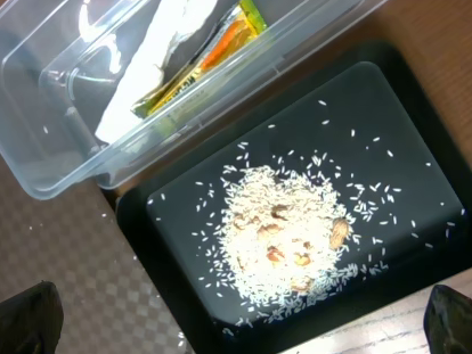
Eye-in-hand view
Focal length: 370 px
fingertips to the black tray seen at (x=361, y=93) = 10.2 in.
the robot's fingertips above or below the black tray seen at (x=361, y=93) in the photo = Below.
